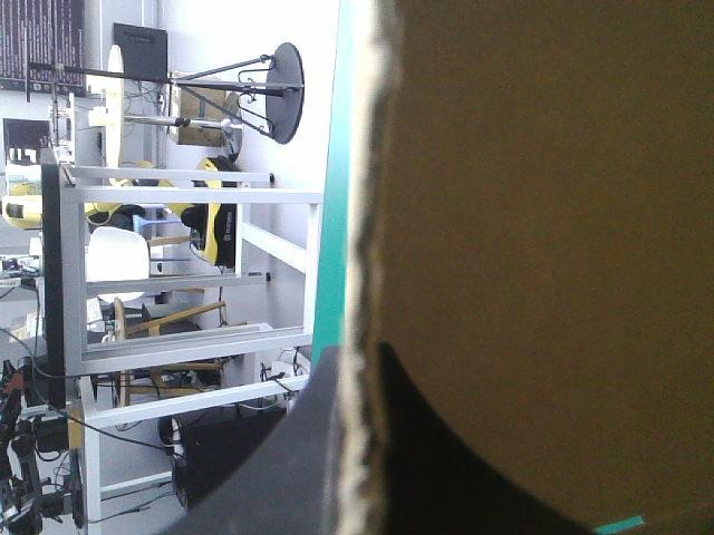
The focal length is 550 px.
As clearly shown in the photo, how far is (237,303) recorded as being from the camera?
401.3 cm

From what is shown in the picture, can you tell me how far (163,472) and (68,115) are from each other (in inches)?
108.96

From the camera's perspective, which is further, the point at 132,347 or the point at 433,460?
the point at 132,347

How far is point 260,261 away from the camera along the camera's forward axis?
3.632 metres

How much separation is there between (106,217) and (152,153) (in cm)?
73.6

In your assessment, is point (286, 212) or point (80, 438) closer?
point (80, 438)

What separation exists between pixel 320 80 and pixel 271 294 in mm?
1362

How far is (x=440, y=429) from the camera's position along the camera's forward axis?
0.082 m

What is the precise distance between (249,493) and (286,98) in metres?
3.456

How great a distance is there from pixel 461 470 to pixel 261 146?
3.732m

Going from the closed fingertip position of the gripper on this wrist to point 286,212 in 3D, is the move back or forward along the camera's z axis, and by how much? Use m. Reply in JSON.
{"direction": "forward", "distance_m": 3.172}

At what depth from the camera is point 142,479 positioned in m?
2.740

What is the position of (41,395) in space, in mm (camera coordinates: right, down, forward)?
(-1206, 604, 2167)

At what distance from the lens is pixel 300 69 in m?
3.232

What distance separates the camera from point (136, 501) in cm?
267.4

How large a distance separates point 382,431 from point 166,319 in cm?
468.5

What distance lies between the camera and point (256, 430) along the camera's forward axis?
255.0 cm

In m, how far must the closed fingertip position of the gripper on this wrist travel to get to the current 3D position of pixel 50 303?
2.185

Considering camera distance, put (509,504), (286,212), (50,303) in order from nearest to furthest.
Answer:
(509,504), (50,303), (286,212)

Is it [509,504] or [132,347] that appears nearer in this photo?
[509,504]

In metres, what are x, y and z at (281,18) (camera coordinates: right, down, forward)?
(-0.435, -1.368, 3.416)

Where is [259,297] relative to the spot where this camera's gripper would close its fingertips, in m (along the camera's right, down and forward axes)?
(-0.623, 0.350, 3.563)

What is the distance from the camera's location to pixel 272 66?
3544mm

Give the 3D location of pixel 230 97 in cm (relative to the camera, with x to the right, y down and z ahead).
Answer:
(-87.3, -102.3, 396.3)

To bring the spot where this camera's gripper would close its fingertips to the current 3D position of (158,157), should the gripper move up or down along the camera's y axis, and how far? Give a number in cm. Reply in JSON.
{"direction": "up", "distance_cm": 79.0}

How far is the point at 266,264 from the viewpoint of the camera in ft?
11.651

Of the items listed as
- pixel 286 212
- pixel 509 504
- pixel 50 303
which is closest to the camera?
pixel 509 504
